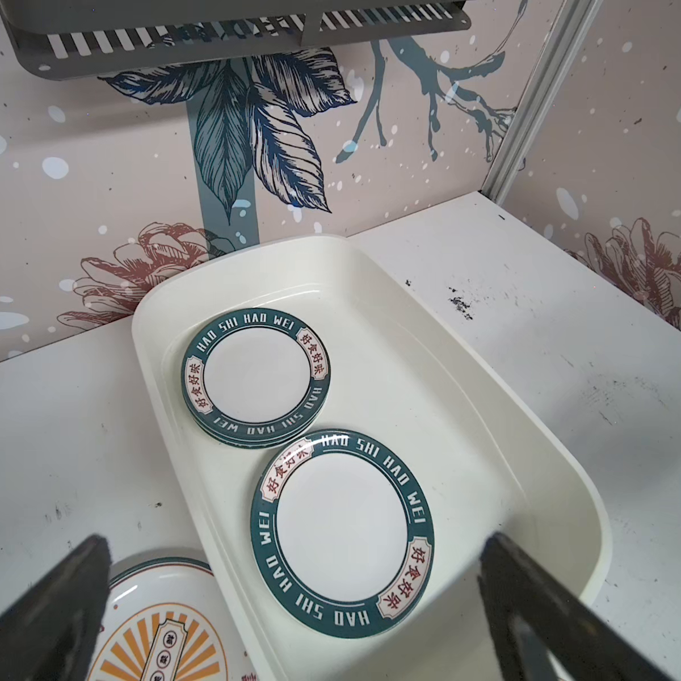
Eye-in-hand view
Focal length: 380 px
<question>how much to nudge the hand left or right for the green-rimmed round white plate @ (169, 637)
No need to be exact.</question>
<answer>11 centimeters left</answer>
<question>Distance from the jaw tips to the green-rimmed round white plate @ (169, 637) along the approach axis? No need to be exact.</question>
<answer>12 centimeters</answer>
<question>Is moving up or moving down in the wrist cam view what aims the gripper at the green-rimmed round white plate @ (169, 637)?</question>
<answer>Down</answer>
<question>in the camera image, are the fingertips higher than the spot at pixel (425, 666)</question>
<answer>Yes</answer>
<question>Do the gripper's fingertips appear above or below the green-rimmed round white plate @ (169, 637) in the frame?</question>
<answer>Above</answer>
